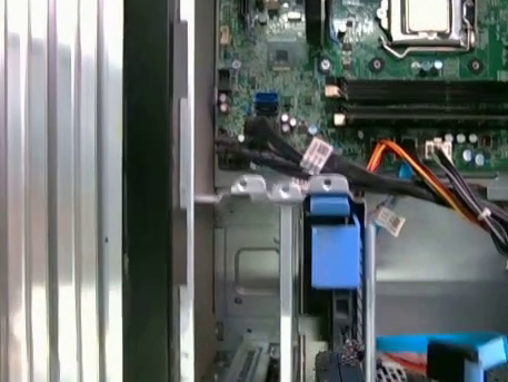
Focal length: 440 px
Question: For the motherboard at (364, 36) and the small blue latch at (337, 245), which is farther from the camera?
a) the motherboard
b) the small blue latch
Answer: a) the motherboard

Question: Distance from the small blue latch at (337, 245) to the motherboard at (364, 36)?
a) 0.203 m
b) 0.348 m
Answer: a) 0.203 m

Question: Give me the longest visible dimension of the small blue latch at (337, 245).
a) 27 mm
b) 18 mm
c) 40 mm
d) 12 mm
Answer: c) 40 mm

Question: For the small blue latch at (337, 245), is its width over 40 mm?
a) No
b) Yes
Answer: a) No

